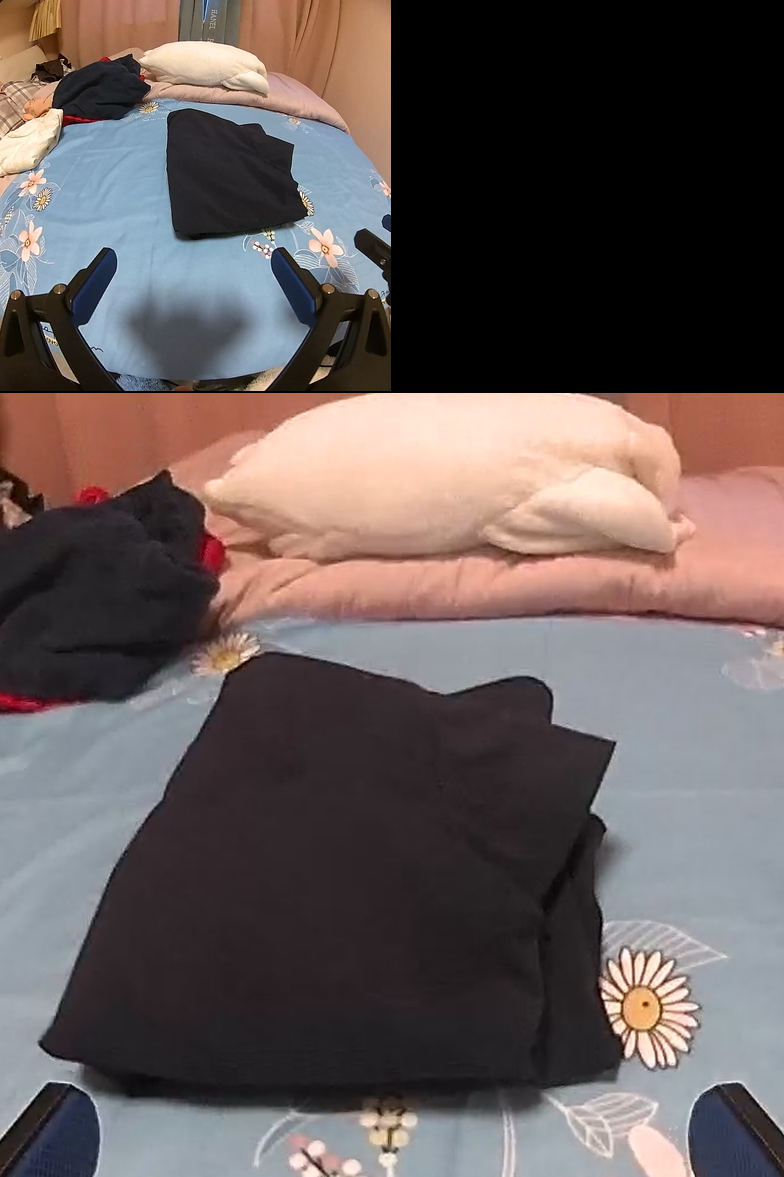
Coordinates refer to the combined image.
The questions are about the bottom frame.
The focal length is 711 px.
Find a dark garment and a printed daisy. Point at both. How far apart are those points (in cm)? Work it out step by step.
Dark garment: at (358, 889), depth ≈ 31.6 cm
Printed daisy: at (650, 1008), depth ≈ 30.8 cm
Offset across the image ≈ 14.4 cm
Depth offset = 31.6 − 30.8 = 0.8 cm
Distance = √(offset across the image² + depth offset²) = √(14.4² + 0.8²) = 14.4 cm
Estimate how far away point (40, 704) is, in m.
0.689
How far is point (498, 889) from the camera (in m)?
0.294
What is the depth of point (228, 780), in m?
0.396
